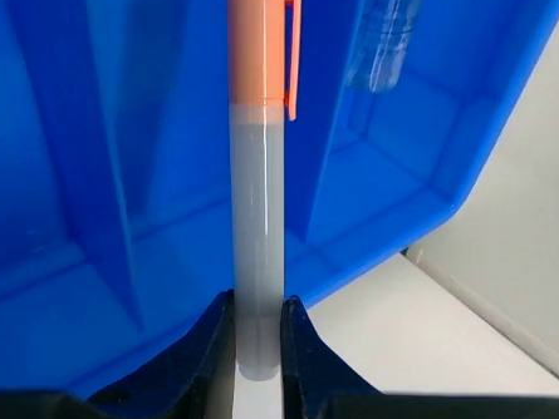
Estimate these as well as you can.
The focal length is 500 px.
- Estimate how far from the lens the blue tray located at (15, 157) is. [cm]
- Around 17.0cm
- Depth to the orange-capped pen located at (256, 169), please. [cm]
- Around 12.4cm
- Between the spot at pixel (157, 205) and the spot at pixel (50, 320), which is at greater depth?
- The spot at pixel (157, 205)
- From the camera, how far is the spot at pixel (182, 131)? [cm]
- Around 20.9cm
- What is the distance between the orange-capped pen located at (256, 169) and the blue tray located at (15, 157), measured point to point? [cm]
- Around 9.8cm
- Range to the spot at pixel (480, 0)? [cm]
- Around 20.1cm
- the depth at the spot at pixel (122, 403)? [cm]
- Around 6.8cm
